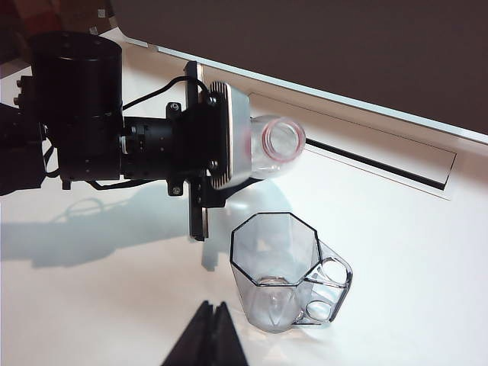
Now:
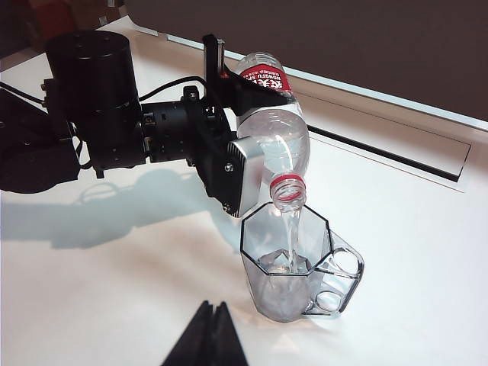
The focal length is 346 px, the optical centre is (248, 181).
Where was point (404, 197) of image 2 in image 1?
[392, 206]
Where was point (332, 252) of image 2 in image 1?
[320, 261]
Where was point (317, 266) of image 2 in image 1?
[306, 276]
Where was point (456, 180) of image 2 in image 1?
[442, 188]
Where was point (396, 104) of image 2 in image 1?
[383, 113]
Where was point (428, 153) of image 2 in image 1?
[415, 162]
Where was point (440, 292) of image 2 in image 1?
[428, 299]
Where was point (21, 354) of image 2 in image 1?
out of view
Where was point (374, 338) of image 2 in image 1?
[364, 346]
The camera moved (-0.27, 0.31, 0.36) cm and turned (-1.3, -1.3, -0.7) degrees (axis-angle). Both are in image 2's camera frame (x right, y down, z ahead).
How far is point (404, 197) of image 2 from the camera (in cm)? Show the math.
Same point in image 1: (392, 206)
Lens distortion: small
Without the rotation = (392, 206) rotated by (1.3, 1.3, 0.7) degrees = (401, 200)
Disparity in x = 401 - 404 = -3 px, too small to triangulate
Depth ≈ 46.0 cm
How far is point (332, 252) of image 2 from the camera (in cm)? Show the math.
Same point in image 1: (320, 261)
Lens distortion: small
Without the rotation = (320, 261) rotated by (1.3, 1.3, 0.7) degrees = (327, 254)
Disparity in x = 327 - 332 = -5 px, too small to triangulate
Depth ≈ 28.9 cm
